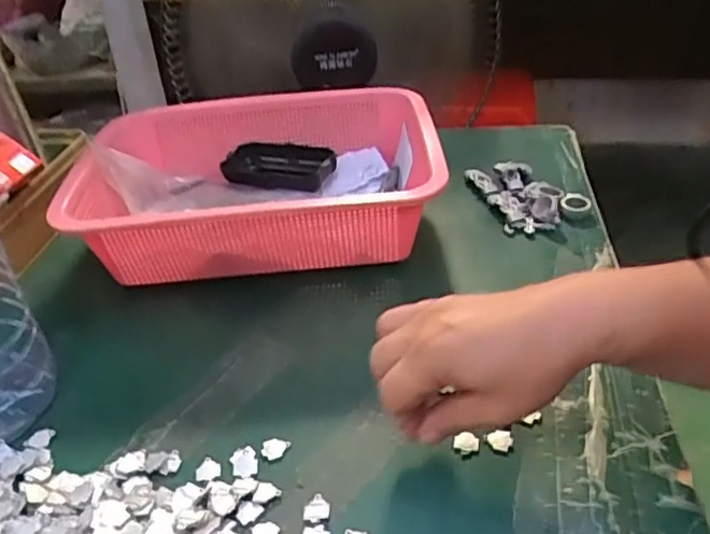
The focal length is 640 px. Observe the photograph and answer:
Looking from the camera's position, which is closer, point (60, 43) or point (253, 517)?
point (253, 517)

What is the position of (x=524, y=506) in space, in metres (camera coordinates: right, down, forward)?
(0.090, 0.127, 0.341)

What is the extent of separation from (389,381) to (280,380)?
0.390ft

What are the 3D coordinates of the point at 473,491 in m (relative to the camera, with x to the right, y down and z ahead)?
(0.066, 0.124, 0.355)

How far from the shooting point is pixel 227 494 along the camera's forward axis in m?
0.356

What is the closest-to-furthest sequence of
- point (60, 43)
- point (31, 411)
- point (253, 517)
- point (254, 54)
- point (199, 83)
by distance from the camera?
point (253, 517) < point (31, 411) < point (254, 54) < point (199, 83) < point (60, 43)

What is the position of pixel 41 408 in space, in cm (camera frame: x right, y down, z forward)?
(-20.6, 9.3, 42.2)

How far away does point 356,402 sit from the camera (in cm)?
41.4

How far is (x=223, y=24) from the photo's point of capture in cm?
71.2

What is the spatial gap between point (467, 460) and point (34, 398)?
0.935 ft

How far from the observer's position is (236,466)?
37.5cm

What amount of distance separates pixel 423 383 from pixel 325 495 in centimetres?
9.2

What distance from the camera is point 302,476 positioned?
36.5 cm

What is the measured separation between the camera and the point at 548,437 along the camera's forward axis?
378mm

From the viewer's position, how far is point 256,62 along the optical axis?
724mm

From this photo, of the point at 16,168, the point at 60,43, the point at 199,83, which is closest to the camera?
the point at 16,168

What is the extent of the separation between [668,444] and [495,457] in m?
0.098

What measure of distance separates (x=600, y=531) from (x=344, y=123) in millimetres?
428

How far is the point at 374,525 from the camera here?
33.8 cm

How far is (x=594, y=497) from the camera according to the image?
0.341 m

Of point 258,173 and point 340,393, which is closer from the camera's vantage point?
point 340,393

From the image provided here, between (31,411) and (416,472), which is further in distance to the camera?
(31,411)
